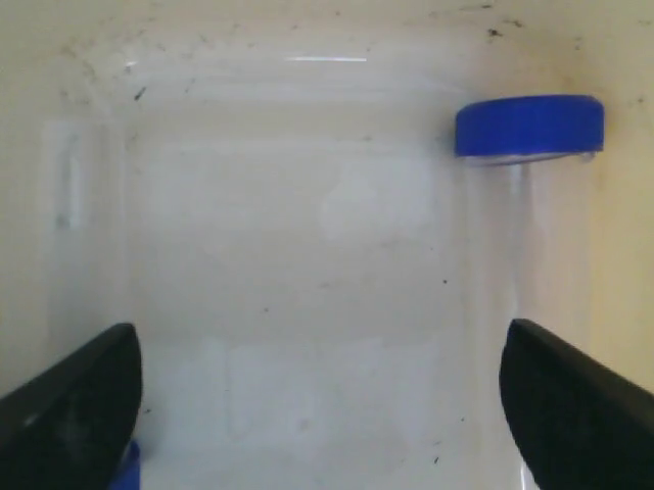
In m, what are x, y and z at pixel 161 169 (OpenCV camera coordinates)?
(-0.044, -0.015, 0.137)

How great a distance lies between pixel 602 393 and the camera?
86mm

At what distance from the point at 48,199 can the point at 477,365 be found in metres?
0.128

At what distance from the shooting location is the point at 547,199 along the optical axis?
146mm

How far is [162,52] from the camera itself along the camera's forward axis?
0.134 m

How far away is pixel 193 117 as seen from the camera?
137 mm

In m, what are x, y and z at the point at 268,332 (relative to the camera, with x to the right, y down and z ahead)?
(-0.016, 0.031, 0.144)

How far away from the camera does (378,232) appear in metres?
0.143

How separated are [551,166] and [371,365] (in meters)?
0.078

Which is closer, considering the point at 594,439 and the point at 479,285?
the point at 594,439

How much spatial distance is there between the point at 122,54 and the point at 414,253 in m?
0.096

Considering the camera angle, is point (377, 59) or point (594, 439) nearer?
point (594, 439)

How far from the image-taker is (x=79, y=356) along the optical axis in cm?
9.5

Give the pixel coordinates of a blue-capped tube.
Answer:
(528, 125)

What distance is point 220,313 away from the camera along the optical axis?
14.2cm

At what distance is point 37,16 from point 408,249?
0.116m

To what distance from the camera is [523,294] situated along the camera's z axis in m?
0.149
